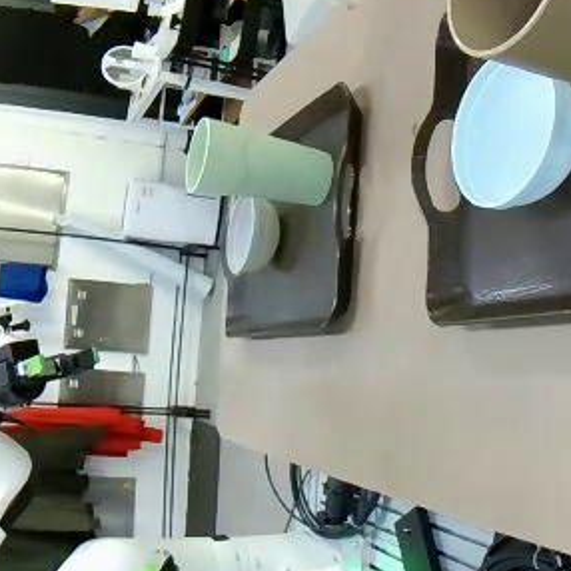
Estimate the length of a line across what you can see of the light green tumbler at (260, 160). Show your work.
True size ≈ 7.3 cm
Edge pixels: (255, 197), (265, 134)
Size in the image = √((265 - 255)² + (197 - 134)²) = 64 px
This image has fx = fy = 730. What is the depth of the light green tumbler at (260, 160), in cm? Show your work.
Distance = focal length × true size / size in the image = 730 × 7.3 / 64 = 83.3 cm
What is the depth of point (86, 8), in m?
2.995
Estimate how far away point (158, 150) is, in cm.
432.8
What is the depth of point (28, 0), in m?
3.831
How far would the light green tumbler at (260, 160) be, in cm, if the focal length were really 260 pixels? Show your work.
Distance = focal length × true size / size in the image = 260 × 7.3 / 64 = 29.7 cm
